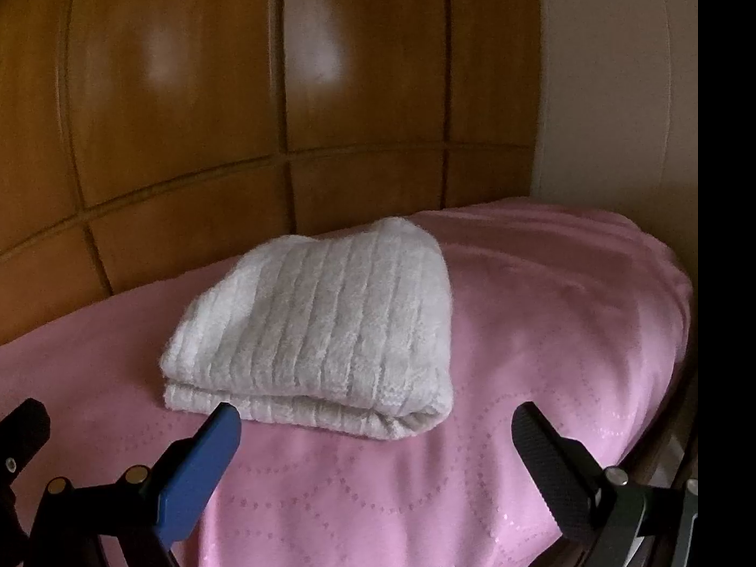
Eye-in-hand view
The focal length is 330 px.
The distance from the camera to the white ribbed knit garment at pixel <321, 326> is 17.0 centimeters.
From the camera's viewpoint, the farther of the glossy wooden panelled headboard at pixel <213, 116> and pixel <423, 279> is the glossy wooden panelled headboard at pixel <213, 116>.
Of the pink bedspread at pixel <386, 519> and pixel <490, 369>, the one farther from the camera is pixel <490, 369>.
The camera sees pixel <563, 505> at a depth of 5.8 centimeters.
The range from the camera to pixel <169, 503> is 6.2 centimeters.
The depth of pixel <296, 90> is 41.6 centimeters.
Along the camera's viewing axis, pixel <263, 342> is 16.7 centimeters out.
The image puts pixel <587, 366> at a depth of 19.9 centimeters.
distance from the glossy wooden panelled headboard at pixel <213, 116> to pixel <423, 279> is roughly 37.6 centimeters
